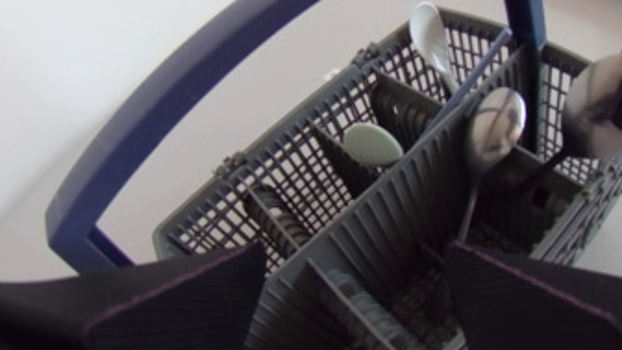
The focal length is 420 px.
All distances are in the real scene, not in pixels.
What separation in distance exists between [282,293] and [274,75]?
336 millimetres

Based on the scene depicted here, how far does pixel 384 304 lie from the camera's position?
22.8 cm

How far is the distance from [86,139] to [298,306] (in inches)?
21.07

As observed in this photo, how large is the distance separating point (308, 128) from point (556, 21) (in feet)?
1.00

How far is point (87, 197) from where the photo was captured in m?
0.11

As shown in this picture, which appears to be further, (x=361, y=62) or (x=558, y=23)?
(x=558, y=23)

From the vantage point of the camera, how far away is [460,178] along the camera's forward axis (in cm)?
20.7

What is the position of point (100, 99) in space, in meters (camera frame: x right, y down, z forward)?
(-0.329, -0.111, 0.588)

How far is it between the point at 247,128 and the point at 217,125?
0.150ft

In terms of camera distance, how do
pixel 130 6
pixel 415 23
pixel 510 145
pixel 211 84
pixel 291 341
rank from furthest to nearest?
1. pixel 130 6
2. pixel 415 23
3. pixel 291 341
4. pixel 510 145
5. pixel 211 84

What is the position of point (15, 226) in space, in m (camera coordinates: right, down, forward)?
(-0.463, 0.089, 0.535)

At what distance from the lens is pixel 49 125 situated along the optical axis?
56.2cm

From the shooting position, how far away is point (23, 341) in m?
0.04

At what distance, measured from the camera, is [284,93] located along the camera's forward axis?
446mm

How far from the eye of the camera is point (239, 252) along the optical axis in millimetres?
96

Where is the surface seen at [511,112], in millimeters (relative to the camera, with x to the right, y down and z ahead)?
(89, -27, 170)

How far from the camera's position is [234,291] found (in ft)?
0.30

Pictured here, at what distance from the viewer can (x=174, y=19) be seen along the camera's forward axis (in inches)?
22.94

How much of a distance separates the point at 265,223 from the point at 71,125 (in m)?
0.52

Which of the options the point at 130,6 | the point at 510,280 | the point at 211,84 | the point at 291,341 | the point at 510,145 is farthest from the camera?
the point at 130,6

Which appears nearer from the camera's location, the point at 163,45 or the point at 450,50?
the point at 450,50

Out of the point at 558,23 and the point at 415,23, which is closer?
the point at 415,23

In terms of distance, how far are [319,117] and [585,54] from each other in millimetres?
270
